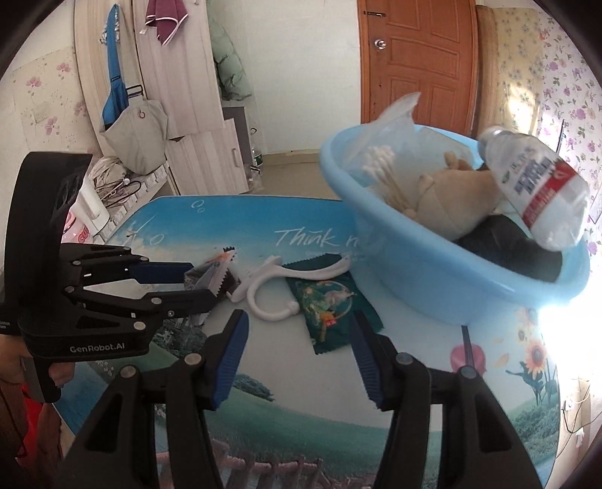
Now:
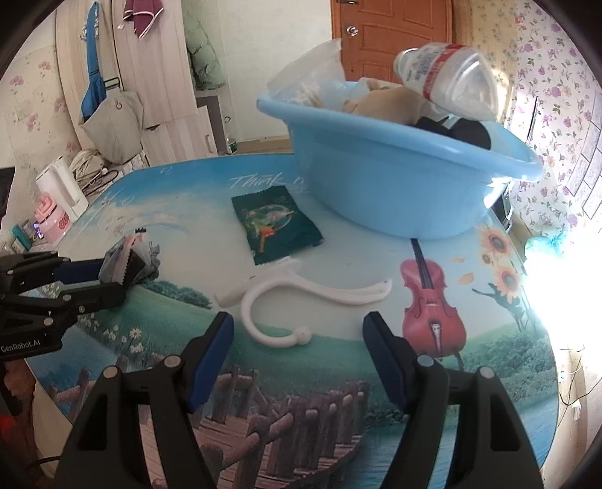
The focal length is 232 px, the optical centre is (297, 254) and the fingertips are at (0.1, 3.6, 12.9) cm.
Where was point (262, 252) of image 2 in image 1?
[323, 341]
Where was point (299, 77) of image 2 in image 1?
[371, 137]
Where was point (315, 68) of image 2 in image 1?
[387, 125]
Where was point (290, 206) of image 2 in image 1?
[349, 285]
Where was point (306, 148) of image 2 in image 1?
[374, 235]
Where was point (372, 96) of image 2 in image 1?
[452, 179]
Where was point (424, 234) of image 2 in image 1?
[473, 322]
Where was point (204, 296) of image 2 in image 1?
[264, 386]
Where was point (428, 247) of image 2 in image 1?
[474, 329]
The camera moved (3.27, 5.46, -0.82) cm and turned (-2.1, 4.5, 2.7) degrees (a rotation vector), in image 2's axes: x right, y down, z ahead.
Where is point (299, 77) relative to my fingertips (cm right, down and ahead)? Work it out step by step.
Match in image 1: (371, 137)
Lens distortion: too large to triangulate
Estimated depth ≈ 13.9 cm
Right of the camera ≈ 0.1 cm
Down from the camera ≈ -13.5 cm
Offset = (right, down, depth) - fingertips = (0.1, -13.5, 13.9) - (0.1, 3.6, 12.9) = (0.0, -17.1, 1.0) cm
Would closing now pinch that exact spot? no
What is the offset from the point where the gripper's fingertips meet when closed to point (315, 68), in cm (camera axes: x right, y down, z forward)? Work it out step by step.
Match in image 1: (387, 125)
Lens distortion: too large to triangulate
Estimated depth ≈ 13.8 cm
Right of the camera ≈ 1.4 cm
Down from the camera ≈ -14.6 cm
Offset = (right, down, depth) - fingertips = (1.4, -14.6, 13.8) - (0.1, 3.6, 12.9) = (1.3, -18.2, 0.9) cm
Would closing now pinch that exact spot? no
